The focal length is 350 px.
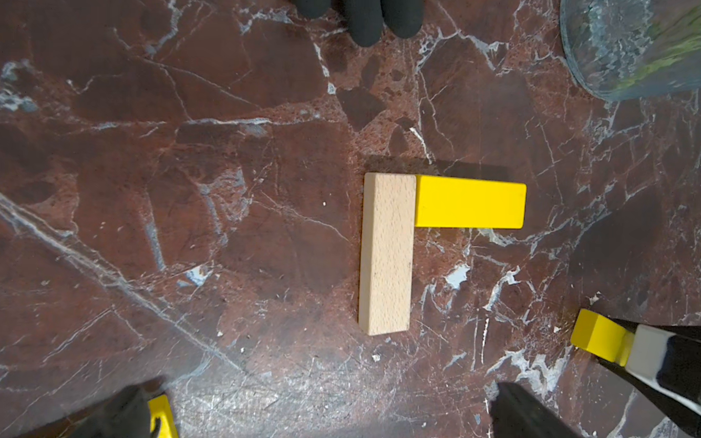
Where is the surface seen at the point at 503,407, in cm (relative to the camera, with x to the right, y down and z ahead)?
(3.8, 4.5, 9.5)

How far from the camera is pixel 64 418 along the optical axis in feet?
0.517

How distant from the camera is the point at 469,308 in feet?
0.872

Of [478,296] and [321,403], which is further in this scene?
[478,296]

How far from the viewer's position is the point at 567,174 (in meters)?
0.300

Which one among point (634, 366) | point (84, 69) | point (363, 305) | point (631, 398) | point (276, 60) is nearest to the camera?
point (84, 69)

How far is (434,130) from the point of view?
0.236m

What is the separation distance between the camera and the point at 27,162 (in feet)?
0.461

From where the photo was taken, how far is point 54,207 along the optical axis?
0.481 ft

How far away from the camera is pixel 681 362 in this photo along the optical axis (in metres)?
0.224

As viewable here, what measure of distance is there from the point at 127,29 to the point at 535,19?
0.271 m

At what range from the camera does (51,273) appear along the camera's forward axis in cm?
14.9

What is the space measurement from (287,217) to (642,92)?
0.279 metres

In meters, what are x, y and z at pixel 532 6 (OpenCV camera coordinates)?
(0.132, -0.147, 0.265)

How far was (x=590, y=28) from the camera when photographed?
0.862ft

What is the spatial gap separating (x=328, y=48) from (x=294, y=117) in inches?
1.69

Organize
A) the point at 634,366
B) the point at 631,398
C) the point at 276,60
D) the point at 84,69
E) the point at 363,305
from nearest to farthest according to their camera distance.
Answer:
the point at 84,69 < the point at 276,60 < the point at 363,305 < the point at 634,366 < the point at 631,398

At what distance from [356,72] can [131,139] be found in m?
0.126

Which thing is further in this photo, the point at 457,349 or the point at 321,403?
the point at 457,349

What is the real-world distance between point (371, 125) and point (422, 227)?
7.2 centimetres

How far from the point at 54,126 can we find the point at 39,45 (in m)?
0.033

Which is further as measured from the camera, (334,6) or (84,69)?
(334,6)

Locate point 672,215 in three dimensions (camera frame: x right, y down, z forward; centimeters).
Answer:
(31.4, -0.5, 37.6)
